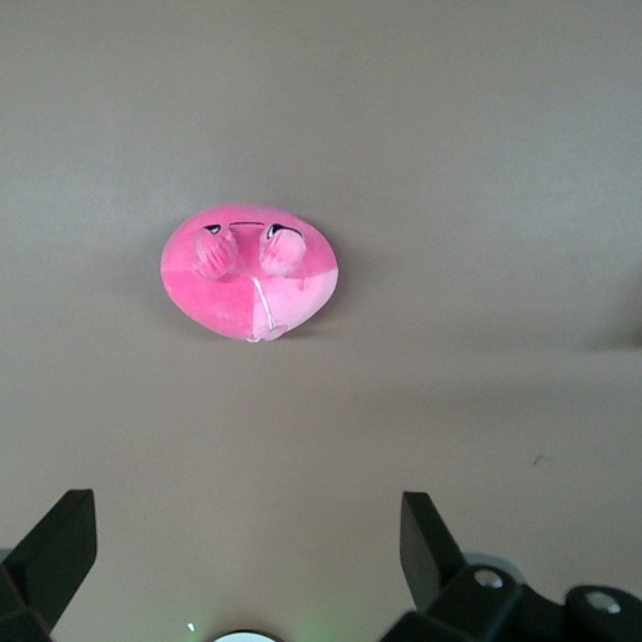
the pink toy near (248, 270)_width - 172 millimeters.
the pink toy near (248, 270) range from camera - 501 millimeters.
